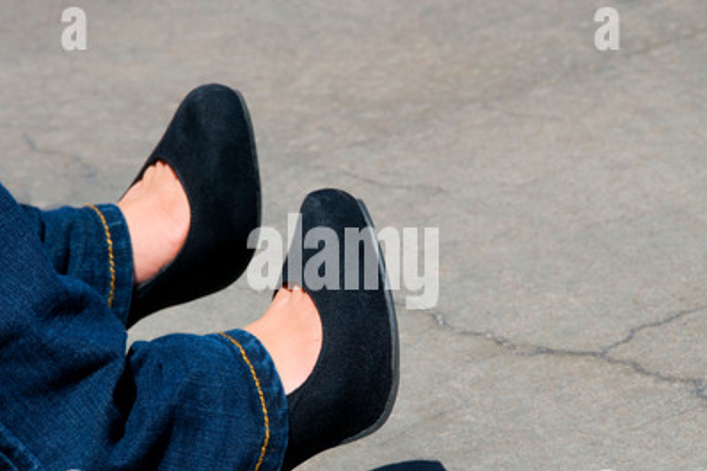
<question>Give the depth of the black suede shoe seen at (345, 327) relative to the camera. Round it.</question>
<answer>131 cm</answer>
